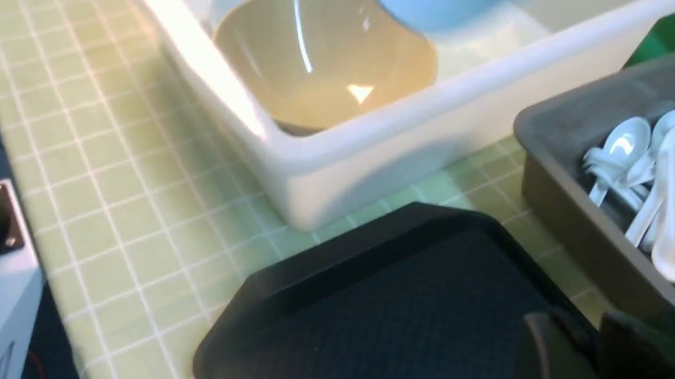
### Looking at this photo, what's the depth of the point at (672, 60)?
52 cm

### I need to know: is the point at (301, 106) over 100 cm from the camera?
no

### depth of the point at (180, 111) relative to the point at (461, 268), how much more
12 cm

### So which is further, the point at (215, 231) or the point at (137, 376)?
the point at (215, 231)

